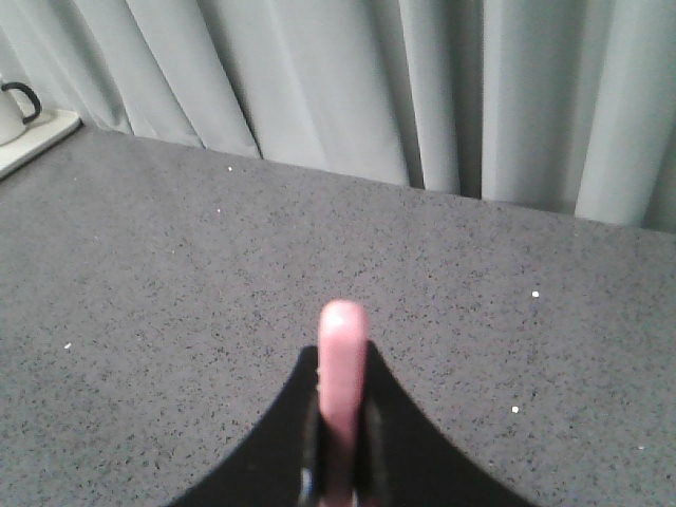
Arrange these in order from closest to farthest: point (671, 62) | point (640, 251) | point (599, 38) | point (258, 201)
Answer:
point (671, 62)
point (599, 38)
point (640, 251)
point (258, 201)

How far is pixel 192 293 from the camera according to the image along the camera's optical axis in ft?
1.584

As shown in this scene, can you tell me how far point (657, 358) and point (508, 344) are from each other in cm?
9.5

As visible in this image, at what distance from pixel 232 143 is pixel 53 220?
22.9cm

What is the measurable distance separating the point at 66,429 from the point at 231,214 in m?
0.254

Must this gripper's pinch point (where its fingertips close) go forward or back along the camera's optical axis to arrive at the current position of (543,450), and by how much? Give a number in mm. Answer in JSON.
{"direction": "forward", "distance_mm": 206}

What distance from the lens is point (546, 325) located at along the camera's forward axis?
1.270ft

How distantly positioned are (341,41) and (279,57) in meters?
0.081

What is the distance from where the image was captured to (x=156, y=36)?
55.8 cm

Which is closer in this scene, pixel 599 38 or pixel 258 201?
pixel 599 38

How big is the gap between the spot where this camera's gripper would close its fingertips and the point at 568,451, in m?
0.264

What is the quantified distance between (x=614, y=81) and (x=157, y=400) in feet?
1.360

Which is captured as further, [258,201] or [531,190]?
[258,201]

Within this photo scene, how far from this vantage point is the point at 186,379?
41.1 cm

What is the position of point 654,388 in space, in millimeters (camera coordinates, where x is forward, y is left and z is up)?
(338, -206, -95)

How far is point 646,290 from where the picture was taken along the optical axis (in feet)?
1.292

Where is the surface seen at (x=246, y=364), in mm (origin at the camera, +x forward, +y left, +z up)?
(411, 69, -97)

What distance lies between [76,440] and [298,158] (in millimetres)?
356

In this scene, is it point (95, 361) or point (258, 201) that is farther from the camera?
point (258, 201)

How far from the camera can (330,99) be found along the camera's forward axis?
50.7cm

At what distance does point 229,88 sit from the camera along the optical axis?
582 millimetres

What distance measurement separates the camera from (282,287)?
46.6 centimetres

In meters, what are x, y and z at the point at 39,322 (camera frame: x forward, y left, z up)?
(0.492, 0.276, -0.076)

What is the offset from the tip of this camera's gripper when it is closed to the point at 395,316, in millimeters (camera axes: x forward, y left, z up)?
(302, -46, -28)

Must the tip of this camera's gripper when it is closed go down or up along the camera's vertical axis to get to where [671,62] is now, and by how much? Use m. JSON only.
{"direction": "up", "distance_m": 0.154}

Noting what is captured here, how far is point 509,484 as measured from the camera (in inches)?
12.26

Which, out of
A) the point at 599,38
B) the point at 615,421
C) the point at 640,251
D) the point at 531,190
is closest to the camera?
the point at 615,421
